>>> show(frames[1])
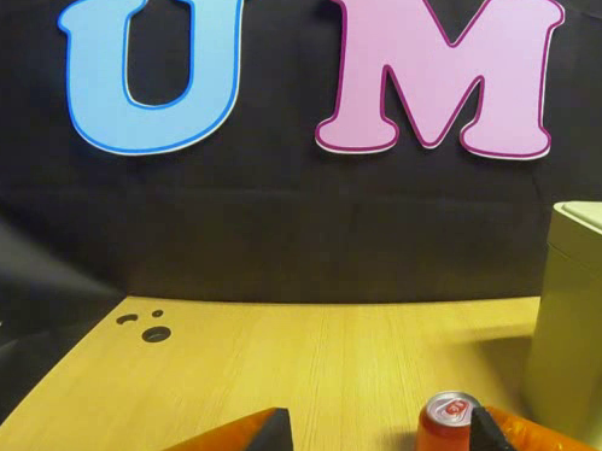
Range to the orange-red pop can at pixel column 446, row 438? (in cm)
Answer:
27.2 centimetres.
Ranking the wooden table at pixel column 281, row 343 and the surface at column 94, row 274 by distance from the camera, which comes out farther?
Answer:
The surface at column 94, row 274.
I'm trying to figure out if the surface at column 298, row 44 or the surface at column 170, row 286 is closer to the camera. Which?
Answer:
The surface at column 298, row 44.
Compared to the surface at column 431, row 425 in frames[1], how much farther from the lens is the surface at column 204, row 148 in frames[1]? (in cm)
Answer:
28.2 centimetres.
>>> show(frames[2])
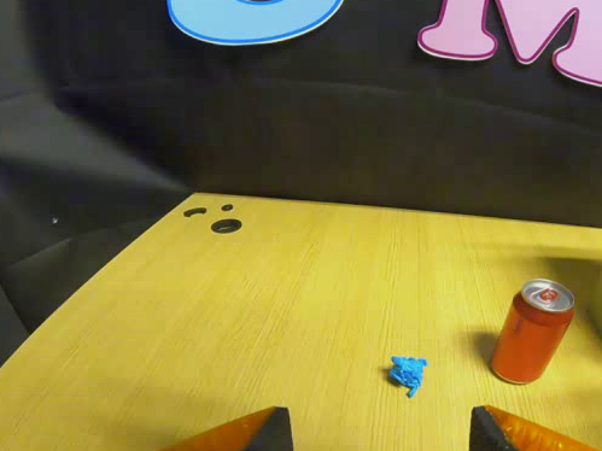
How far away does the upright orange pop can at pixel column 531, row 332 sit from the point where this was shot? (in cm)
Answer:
29.2 centimetres.
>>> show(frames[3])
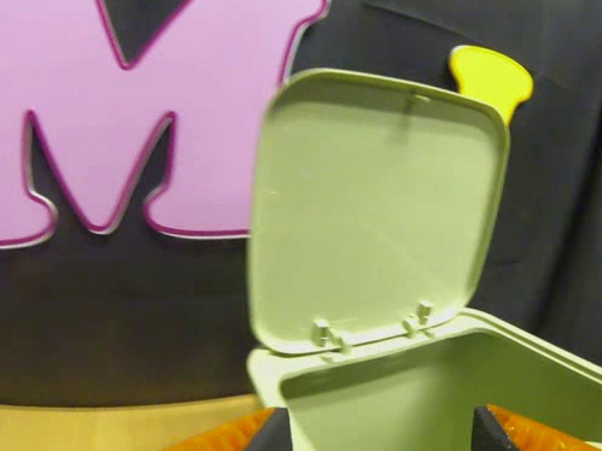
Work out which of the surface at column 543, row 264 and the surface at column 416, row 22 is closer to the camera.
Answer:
The surface at column 416, row 22.
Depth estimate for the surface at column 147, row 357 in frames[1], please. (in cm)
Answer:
55.2 centimetres.
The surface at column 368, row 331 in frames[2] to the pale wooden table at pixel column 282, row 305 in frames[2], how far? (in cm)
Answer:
11.3 centimetres.
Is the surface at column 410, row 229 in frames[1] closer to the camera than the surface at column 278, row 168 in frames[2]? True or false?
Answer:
True.
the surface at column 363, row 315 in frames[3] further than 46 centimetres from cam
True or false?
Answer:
False.
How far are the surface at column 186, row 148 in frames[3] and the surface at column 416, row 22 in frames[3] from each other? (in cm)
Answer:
29.1 centimetres.
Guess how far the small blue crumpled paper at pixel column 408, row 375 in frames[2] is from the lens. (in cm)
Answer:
33.6 centimetres.
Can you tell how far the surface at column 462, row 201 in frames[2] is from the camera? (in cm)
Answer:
64.3 centimetres.
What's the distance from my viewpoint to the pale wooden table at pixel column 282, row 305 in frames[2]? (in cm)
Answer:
47.0 centimetres.
